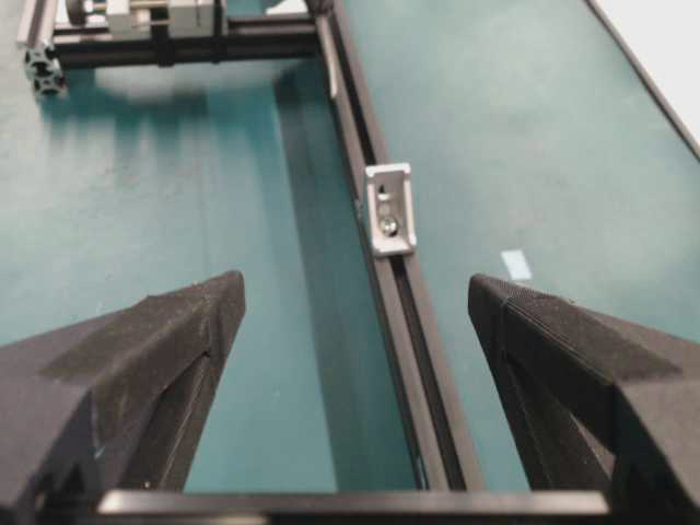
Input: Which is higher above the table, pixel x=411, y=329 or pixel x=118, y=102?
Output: pixel x=411, y=329
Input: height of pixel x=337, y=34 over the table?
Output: 3.2 centimetres
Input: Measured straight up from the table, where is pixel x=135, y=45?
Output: 3.0 centimetres
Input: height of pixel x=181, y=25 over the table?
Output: 4.1 centimetres
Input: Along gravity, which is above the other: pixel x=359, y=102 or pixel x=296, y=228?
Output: pixel x=359, y=102
